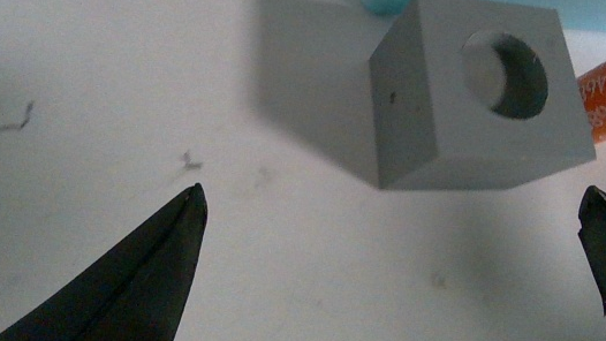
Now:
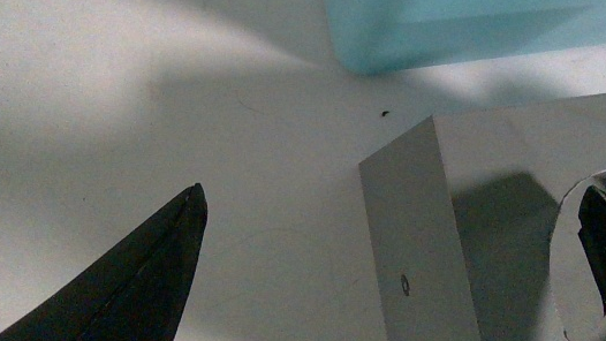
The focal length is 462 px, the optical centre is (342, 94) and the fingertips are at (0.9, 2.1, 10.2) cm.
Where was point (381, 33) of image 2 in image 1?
out of view
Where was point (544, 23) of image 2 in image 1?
out of view
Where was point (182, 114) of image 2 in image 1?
[270, 17]
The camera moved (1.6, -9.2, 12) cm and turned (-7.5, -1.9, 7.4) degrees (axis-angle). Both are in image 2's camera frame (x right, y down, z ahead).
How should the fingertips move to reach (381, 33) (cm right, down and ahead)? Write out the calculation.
Same point in image 1: out of view, so can't triangulate
Estimated depth ≈ 14.2 cm
Right of the camera = (x − centre x) × depth ÷ focal length = (381 − 342) × 14.2 ÷ 462 = 1.2 cm
Down from the camera = (y − centre y) × depth ÷ focal length = (33 − 94) × 14.2 ÷ 462 = -1.9 cm
Offset = (right, down, depth) − fingertips = (1.2, -1.9, 14.2) − (0.9, 2.1, 10.2) = (0.3, -4.0, 4.0) cm
Between the fingers? no
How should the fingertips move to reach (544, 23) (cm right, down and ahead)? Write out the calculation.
Same point in image 1: out of view, so can't triangulate
Estimated depth ≈ 15.7 cm
Right of the camera = (x − centre x) × depth ÷ focal length = (544 − 342) × 15.7 ÷ 462 = 6.9 cm
Down from the camera = (y − centre y) × depth ÷ focal length = (23 − 94) × 15.7 ÷ 462 = -2.4 cm
Offset = (right, down, depth) − fingertips = (6.9, -2.4, 15.7) − (0.9, 2.1, 10.2) = (6.0, -4.5, 5.5) cm
Between the fingers? no
